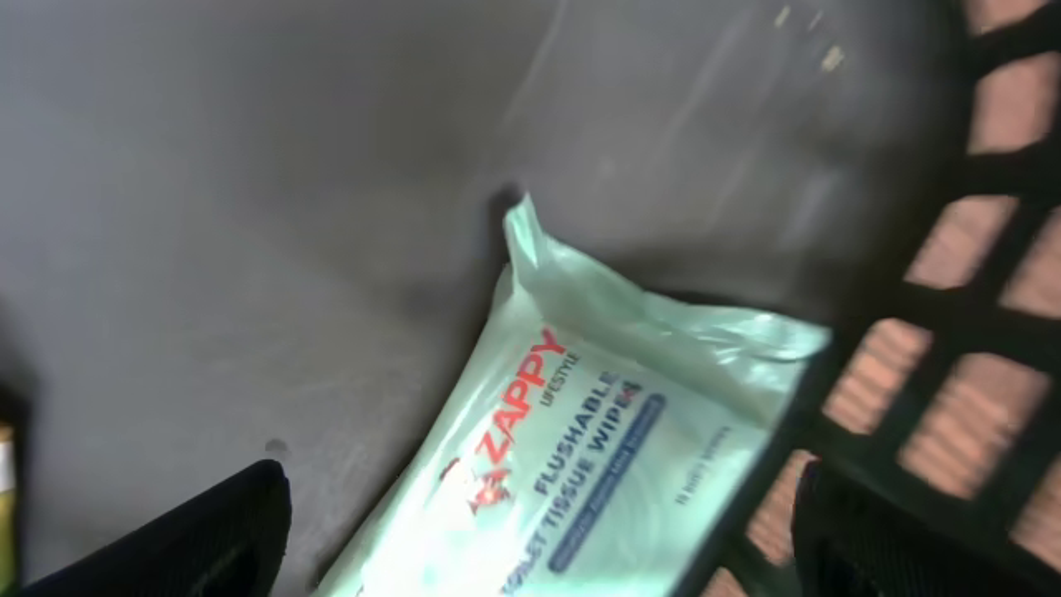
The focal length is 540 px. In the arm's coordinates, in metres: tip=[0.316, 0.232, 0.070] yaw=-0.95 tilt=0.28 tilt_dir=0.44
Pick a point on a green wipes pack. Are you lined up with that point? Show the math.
Green wipes pack: at (557, 498)
Spot straight below the gripper: (521, 410)
Error right in the picture ≈ 0.009 m
Error up in the picture ≈ -0.020 m
Picture right, in the arm's axes = (cos(yaw), sin(yaw)) = (cos(-0.95), sin(-0.95)) = (0.582, -0.813)
Picture up, in the arm's axes = (-sin(yaw), cos(yaw)) = (0.813, 0.582)
Move = error right × picture right + error up × picture up = 0.009 × (0.582, -0.813) + (-0.020) × (0.813, 0.582) = (-0.011, -0.019) m
Target = tip + move = (0.316, 0.232) + (-0.011, -0.019) = (0.305, 0.213) m
Distance to move = √((-0.011)² + (-0.019)²) = 0.022 m
Lined up (within 0.02 m)? 0.022 ≥ 0.02, so no
